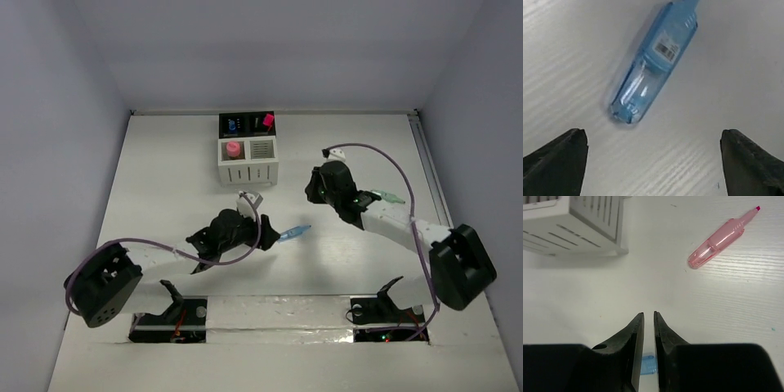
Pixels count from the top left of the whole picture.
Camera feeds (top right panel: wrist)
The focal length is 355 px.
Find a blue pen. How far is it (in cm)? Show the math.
Position in the image: (655, 61)
Opposite edges: (642, 38), (679, 60)
Span in pixels = √((679 - 642)² + (60 - 38)²) = 43 px
Physical span ≈ 2.6 cm
Depth = focal length × physical span / span in pixels = 355 × 2.6 / 43 = 21.5 cm
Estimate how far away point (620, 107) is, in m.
0.20
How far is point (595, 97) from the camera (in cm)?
20.4
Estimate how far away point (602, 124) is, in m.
0.20
